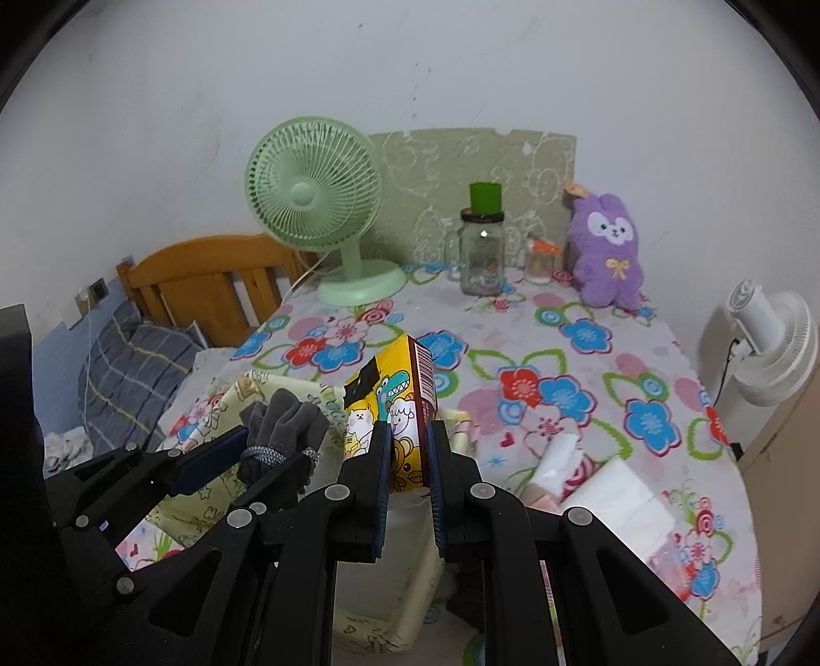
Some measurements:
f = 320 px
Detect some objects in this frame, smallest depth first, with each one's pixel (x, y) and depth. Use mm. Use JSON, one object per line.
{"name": "green desk fan", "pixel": [313, 184], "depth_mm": 374}
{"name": "purple plush toy", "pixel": [604, 236], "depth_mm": 434}
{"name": "glass jar", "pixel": [474, 252], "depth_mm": 478}
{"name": "glass jar", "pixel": [542, 256], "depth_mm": 506}
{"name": "wooden headboard", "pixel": [181, 284], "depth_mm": 818}

